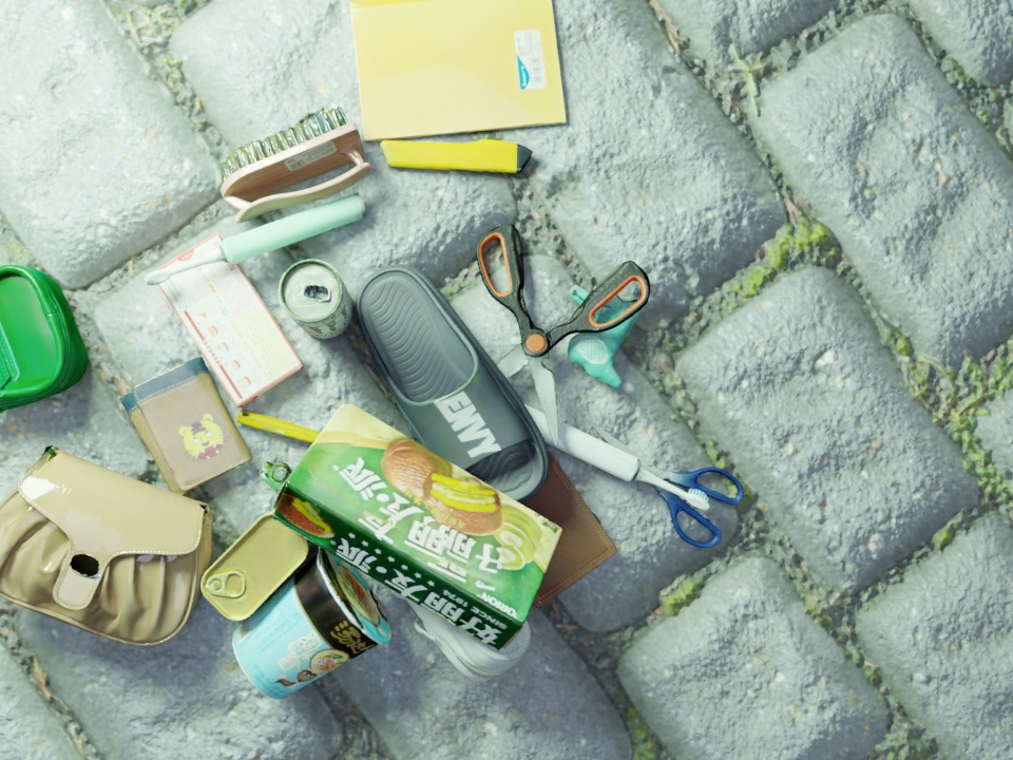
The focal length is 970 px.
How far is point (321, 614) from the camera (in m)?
0.856
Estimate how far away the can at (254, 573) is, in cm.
91.5
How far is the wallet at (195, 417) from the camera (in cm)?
94.3
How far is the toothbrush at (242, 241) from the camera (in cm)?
93.3
